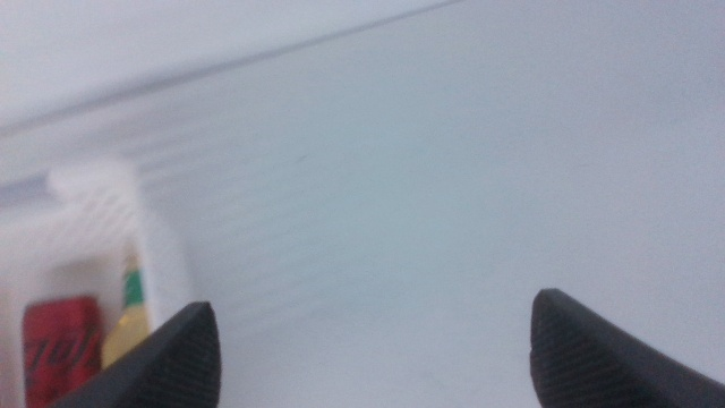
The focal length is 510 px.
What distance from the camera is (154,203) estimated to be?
19.84 inches

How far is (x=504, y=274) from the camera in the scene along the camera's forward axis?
1.557ft

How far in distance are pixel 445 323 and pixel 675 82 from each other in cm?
35.5

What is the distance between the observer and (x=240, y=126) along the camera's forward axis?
20.91 inches

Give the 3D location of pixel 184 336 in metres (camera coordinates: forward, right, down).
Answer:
(0.097, -0.035, 0.024)

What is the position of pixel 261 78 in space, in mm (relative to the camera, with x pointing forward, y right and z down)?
(548, -114, -137)

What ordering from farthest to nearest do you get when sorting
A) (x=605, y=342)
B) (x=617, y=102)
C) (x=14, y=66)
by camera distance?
(x=617, y=102)
(x=14, y=66)
(x=605, y=342)

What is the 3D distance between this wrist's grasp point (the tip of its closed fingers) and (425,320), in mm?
354

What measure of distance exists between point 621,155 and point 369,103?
258mm

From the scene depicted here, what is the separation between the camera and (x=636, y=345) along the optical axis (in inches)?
3.56

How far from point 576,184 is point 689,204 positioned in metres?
0.107

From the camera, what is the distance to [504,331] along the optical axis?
457mm

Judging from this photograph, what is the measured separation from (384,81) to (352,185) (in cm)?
12.3

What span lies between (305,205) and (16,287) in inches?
10.21

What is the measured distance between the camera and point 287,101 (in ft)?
1.770

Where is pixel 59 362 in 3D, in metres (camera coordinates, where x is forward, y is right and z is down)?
(0.391, -0.235, 0.118)

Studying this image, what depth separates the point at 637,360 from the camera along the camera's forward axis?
84 millimetres

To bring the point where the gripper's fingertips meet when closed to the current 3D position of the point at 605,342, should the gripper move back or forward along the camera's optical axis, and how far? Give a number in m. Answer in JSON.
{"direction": "back", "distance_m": 0.029}

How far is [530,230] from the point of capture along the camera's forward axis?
488 millimetres

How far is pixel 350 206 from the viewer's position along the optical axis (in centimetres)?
50.0

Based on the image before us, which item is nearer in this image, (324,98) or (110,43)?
(110,43)

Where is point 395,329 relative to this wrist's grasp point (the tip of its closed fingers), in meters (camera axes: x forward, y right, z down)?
(0.340, 0.021, 0.081)

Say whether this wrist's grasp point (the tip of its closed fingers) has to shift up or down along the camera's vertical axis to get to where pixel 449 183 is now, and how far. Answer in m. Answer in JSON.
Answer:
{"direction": "up", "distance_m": 0.052}

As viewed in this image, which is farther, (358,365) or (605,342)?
(358,365)

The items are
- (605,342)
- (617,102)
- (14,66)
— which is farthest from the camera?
(617,102)

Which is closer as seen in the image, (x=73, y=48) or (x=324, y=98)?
(x=73, y=48)

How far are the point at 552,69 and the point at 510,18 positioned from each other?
0.250ft
